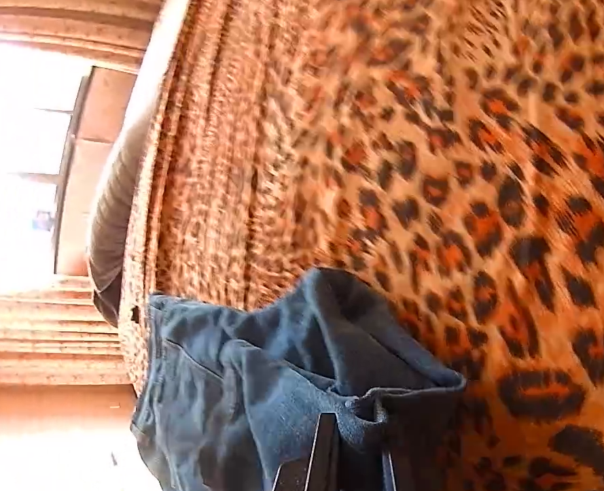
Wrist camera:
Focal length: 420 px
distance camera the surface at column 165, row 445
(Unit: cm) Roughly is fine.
approximately 34 cm
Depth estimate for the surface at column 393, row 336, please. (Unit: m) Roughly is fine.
approximately 0.17 m
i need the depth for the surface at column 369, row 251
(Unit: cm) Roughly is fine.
approximately 20 cm
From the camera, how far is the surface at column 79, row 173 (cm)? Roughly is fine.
approximately 254 cm
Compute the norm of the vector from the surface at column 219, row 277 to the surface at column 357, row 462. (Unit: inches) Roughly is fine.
approximately 10 in
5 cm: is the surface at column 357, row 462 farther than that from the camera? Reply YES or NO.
YES
